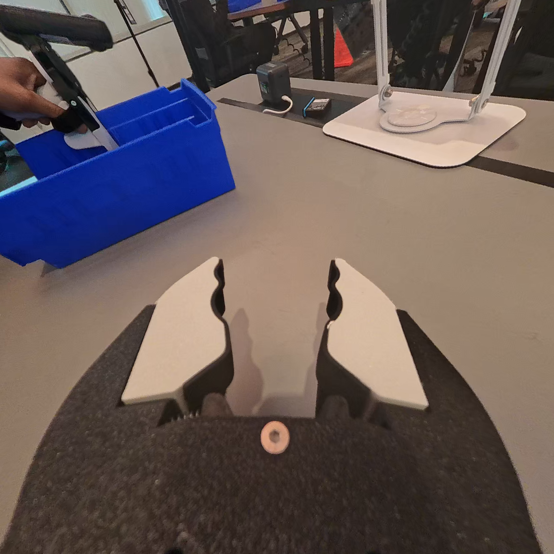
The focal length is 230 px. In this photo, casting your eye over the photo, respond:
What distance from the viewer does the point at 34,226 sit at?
10.26 inches

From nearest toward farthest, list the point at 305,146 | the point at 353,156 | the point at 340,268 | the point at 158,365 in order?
the point at 158,365
the point at 340,268
the point at 353,156
the point at 305,146

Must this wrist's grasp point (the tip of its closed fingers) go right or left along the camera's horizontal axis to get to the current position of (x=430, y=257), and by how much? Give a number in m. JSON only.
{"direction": "right", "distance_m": 0.135}

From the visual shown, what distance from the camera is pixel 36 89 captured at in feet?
1.06

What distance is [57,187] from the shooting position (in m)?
0.24

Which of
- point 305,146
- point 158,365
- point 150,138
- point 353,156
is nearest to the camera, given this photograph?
point 158,365

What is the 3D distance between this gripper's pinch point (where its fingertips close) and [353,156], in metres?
0.26

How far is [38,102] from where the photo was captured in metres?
0.31

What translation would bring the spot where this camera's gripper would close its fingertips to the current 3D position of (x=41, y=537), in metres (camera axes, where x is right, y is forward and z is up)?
(-0.040, -0.104, -0.053)

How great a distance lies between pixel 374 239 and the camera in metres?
0.23

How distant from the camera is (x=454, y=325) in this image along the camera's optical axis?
0.550ft

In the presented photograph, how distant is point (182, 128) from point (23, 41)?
26.0 centimetres

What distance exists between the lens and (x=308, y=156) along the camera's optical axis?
1.156ft

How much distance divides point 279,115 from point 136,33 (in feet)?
16.40

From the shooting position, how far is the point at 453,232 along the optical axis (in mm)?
215

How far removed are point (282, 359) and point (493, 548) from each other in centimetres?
14.7

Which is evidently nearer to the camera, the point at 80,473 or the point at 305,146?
the point at 80,473

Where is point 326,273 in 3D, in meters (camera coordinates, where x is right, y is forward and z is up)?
(0.046, 0.218, 0.003)

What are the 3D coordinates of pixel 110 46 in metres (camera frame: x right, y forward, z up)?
(-0.243, 0.339, 0.337)

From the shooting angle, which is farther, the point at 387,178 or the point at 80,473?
the point at 387,178

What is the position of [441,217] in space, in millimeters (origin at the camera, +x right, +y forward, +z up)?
(161, 228, 58)

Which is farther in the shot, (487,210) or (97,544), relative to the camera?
(487,210)

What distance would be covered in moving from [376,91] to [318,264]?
0.43m

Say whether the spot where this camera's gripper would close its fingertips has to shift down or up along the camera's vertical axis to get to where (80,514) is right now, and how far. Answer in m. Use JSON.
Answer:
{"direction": "down", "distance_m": 0.049}

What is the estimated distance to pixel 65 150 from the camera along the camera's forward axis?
37.3cm

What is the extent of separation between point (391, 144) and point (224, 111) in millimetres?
430

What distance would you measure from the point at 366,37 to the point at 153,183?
114.29 inches
